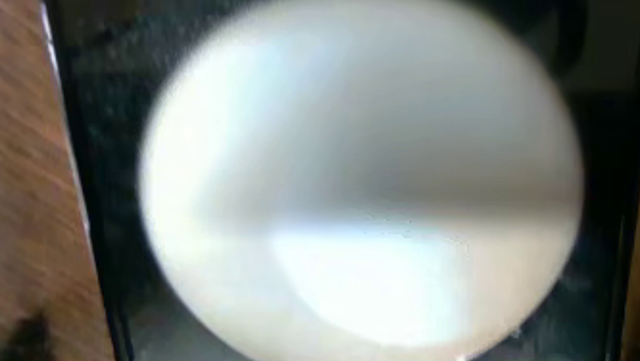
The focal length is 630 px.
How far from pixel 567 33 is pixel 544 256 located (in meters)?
0.031

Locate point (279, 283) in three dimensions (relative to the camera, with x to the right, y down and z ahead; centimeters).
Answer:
(-0.5, 1.4, 8.8)

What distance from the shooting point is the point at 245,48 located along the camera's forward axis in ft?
0.253

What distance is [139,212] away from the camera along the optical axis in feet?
0.285

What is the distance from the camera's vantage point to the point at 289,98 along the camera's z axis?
0.078 meters

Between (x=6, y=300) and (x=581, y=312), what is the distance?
0.292ft

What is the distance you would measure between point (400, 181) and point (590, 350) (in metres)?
0.042

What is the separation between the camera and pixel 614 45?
0.076 meters

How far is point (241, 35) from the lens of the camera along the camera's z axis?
0.077 m

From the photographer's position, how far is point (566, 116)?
7.9cm

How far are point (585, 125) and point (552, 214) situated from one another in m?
0.013

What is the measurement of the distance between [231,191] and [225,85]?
14 millimetres

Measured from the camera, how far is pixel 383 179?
8.1 centimetres

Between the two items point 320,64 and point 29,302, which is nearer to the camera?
point 320,64

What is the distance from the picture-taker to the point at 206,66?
7.8 cm

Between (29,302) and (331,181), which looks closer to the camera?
(331,181)

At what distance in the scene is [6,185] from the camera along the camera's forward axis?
0.311 ft

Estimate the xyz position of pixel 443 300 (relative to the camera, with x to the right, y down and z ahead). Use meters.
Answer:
(0.017, 0.017, 0.088)

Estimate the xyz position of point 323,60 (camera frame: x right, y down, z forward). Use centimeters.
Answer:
(0.1, -1.5, 7.7)

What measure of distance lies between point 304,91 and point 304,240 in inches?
0.80

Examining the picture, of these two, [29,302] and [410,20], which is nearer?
[410,20]
